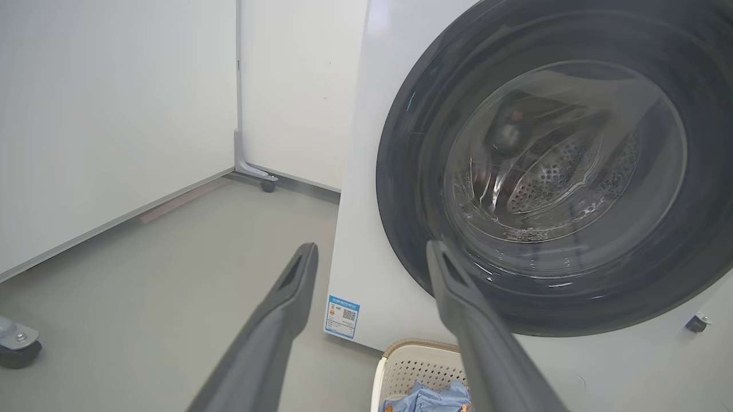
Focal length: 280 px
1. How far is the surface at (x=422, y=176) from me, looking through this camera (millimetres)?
327mm
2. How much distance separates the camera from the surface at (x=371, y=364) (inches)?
19.4in
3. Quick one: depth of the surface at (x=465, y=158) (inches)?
13.5in
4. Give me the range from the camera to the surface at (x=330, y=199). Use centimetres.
97.8cm
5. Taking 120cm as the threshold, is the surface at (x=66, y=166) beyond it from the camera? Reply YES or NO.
NO
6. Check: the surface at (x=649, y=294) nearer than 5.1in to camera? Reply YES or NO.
NO
